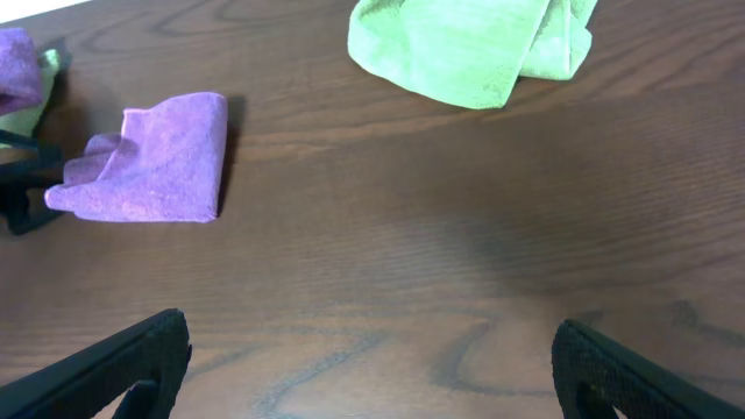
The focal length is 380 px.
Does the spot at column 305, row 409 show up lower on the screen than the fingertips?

yes

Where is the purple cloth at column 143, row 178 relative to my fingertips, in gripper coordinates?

left: 21.6 centimeters; down: 5.1 centimeters; forward: 26.3 centimeters

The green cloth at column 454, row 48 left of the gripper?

no

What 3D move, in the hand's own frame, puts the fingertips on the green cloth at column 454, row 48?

right: 8.0 centimeters; up: 6.1 centimeters; forward: 32.0 centimeters

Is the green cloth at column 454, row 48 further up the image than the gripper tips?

yes

